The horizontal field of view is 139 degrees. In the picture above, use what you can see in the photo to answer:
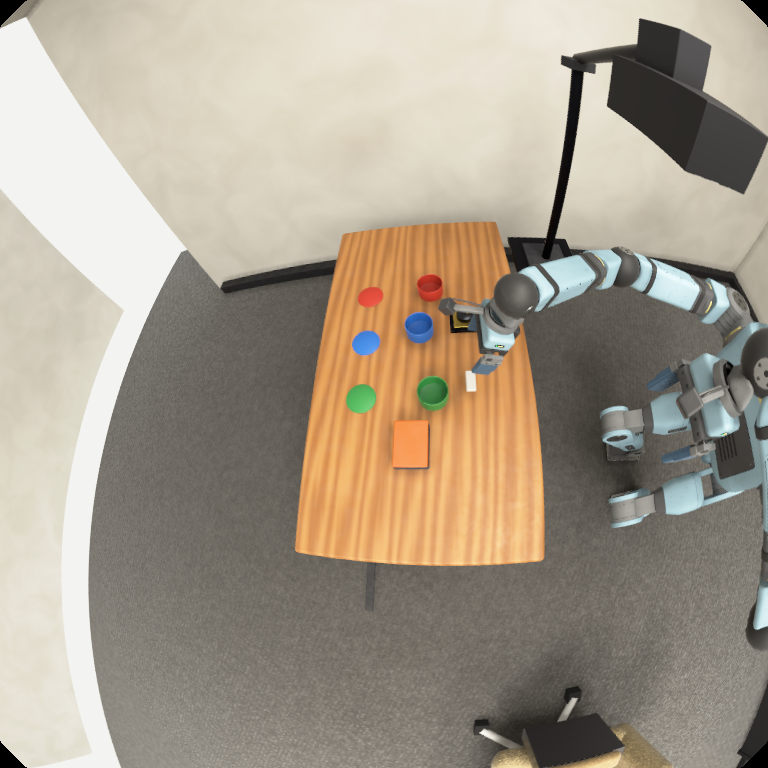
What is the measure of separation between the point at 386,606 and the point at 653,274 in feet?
5.512

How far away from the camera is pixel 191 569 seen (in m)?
1.513

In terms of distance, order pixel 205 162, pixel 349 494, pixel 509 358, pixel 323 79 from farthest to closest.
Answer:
pixel 205 162
pixel 323 79
pixel 509 358
pixel 349 494

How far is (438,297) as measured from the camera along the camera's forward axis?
1.056 metres

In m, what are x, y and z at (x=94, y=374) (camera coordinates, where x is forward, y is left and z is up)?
(2.503, 3.259, 0.107)

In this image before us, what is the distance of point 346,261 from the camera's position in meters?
1.241

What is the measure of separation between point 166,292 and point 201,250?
112.2 centimetres

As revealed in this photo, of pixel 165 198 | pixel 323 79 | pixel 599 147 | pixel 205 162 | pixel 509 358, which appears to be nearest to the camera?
pixel 509 358

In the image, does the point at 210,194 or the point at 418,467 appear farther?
the point at 210,194

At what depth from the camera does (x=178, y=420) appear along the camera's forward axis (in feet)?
6.562

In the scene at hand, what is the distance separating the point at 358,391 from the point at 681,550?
1959mm

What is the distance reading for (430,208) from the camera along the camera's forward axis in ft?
5.813

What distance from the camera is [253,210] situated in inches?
70.30

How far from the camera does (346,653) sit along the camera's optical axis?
1201 millimetres

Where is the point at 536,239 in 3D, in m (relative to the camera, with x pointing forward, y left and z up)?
(1.093, -0.621, 0.589)

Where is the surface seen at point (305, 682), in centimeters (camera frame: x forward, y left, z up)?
(113.8, 42.8, -162.7)

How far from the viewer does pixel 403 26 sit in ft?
2.441

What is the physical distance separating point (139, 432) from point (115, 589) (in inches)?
54.25

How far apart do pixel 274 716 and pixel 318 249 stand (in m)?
3.150

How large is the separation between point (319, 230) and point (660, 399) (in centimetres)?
216.4

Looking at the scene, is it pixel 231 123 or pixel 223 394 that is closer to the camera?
pixel 231 123

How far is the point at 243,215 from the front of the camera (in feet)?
5.960

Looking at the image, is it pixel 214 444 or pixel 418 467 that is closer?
pixel 418 467
